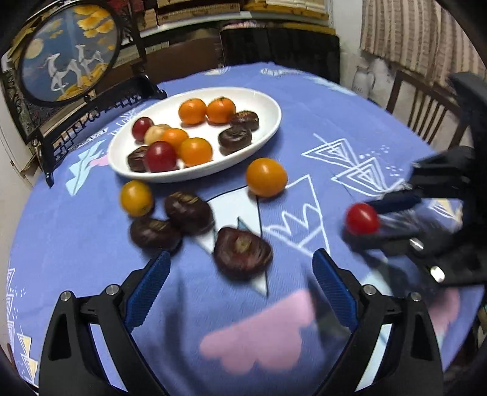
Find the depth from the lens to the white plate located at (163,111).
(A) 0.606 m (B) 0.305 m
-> B
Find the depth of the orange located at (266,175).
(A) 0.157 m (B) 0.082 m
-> A
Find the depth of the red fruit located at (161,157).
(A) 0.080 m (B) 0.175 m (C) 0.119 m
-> B
